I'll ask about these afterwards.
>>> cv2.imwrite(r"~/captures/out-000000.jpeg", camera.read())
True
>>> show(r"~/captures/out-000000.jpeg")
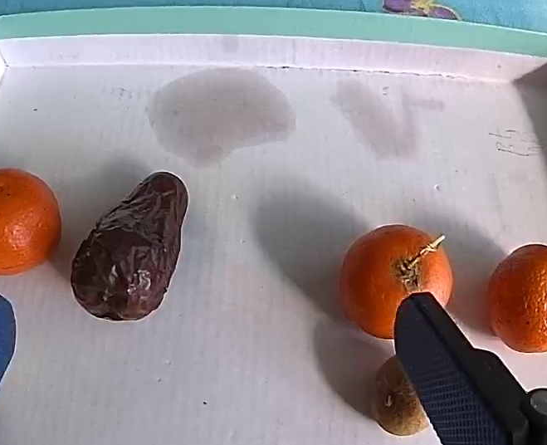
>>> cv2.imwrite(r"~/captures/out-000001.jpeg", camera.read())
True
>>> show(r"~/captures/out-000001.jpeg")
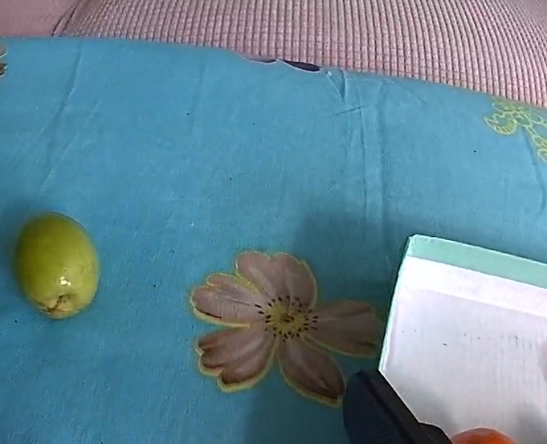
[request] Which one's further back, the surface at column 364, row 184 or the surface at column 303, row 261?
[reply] The surface at column 364, row 184.
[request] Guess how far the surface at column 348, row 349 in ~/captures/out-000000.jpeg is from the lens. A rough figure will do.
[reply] 16 centimetres.
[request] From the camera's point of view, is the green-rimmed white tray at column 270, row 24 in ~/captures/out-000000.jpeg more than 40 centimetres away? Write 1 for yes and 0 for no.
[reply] 0
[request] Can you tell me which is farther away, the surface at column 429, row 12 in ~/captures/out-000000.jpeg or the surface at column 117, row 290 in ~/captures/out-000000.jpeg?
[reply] The surface at column 429, row 12 in ~/captures/out-000000.jpeg.
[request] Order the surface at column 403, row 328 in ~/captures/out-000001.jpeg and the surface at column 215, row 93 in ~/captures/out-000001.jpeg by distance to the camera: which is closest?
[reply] The surface at column 403, row 328 in ~/captures/out-000001.jpeg.
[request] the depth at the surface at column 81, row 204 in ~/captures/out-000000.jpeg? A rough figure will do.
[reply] 18 centimetres.
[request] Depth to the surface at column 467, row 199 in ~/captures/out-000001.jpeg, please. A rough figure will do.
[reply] 27 centimetres.
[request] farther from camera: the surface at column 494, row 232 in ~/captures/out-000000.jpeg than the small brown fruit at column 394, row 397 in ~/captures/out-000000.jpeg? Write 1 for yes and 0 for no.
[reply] 1
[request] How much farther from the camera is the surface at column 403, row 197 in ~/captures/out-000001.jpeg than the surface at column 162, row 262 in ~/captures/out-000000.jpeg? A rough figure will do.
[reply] 12 centimetres.
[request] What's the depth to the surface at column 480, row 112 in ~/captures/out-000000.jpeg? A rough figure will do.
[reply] 21 centimetres.
